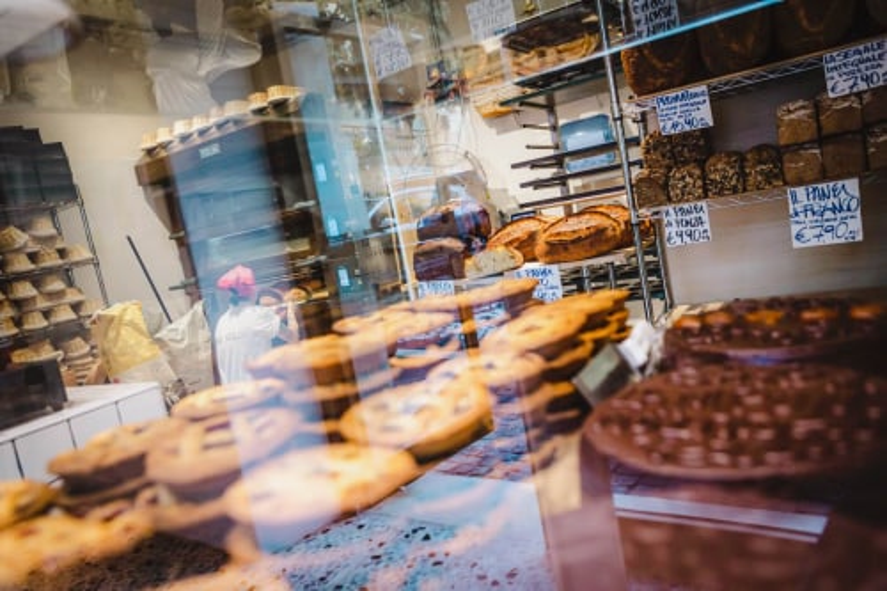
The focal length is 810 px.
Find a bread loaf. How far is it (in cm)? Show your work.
Location: (579, 236)
Edge pixels: (536, 247), (621, 228)
Size in pixels = sqrt((621 - 536)**2 + (247 - 228)**2) = 87 px
True size ~ 30.5 cm
Depth = focal length * true size / size in pixels = 810 * 30.5 / 87 = 284.0 cm
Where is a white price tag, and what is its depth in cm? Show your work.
Location: (825, 213)
Edge pixels: (792, 222), (861, 204)
Size in pixels = sqrt((861 - 792)**2 + (222 - 204)**2) = 71 px
True size ~ 19.7 cm
Depth = focal length * true size / size in pixels = 810 * 19.7 / 71 = 224.7 cm
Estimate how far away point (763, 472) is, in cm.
108.0
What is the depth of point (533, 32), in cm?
284.0
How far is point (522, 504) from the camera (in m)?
1.296
